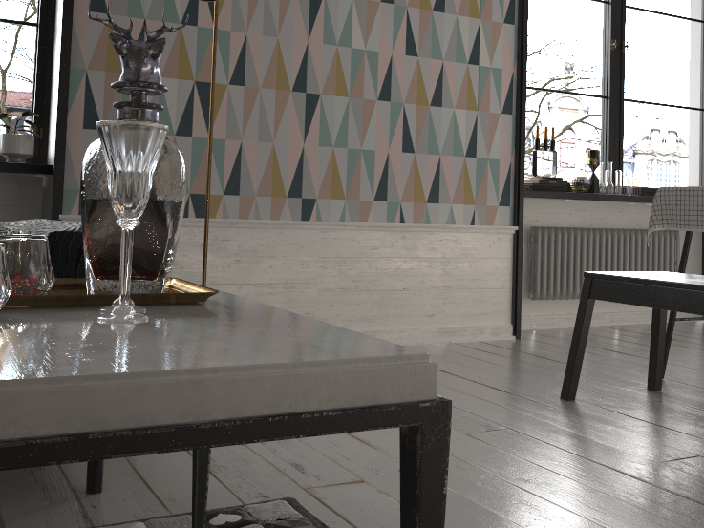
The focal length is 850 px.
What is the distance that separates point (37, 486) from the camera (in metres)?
2.02

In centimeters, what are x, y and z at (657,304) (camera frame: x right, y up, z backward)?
(97, -13, -268)

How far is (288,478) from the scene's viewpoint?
2.10m

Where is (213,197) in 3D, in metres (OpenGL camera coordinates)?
(-0.61, 0.30, -3.74)

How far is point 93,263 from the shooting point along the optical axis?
119 cm

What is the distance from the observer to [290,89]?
3.87 meters

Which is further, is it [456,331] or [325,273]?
[456,331]

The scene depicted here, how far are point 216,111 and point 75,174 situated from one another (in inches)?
25.6

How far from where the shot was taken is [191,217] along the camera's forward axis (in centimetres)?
371

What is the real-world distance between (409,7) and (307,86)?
70 centimetres

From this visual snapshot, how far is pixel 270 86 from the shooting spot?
3.82 metres

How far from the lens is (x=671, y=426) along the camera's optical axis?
2685mm

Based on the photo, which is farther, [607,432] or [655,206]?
[655,206]

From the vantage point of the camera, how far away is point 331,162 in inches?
157

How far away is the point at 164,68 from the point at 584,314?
6.61ft

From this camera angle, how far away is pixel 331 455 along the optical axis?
2311 millimetres

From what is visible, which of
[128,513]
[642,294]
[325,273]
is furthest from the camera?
[325,273]

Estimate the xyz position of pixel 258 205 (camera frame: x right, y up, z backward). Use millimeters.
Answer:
(-422, 265, -3837)

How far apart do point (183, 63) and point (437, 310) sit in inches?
68.3

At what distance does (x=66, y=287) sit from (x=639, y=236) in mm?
4414

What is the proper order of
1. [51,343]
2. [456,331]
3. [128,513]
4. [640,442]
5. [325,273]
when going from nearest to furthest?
[51,343], [128,513], [640,442], [325,273], [456,331]

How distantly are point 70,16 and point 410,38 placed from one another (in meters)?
1.61

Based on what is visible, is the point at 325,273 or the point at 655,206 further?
the point at 325,273
